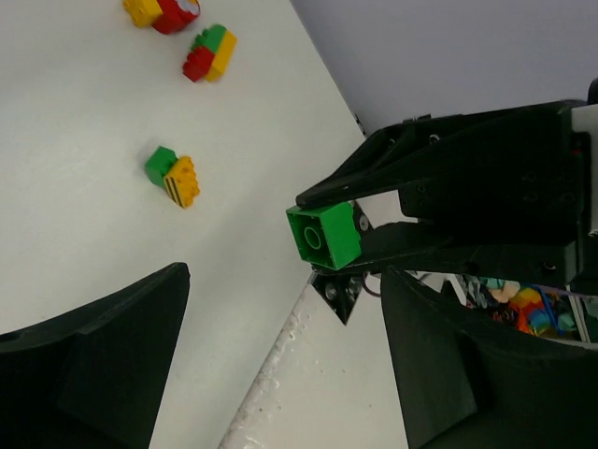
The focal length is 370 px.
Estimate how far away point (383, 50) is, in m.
0.662
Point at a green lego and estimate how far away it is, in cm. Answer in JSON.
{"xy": [327, 236], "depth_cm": 17.7}
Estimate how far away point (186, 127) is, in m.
0.453
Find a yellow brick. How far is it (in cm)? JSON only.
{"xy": [229, 41], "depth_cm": 47.4}
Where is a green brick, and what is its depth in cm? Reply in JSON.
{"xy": [210, 37], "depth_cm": 45.3}
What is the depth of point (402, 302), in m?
0.117
